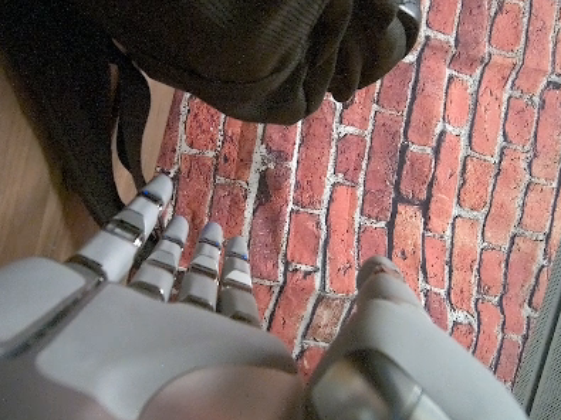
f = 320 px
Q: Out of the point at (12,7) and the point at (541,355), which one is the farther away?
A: the point at (541,355)
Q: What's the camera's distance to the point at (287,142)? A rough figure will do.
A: approximately 56 centimeters
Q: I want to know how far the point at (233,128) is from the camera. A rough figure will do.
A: approximately 54 centimeters
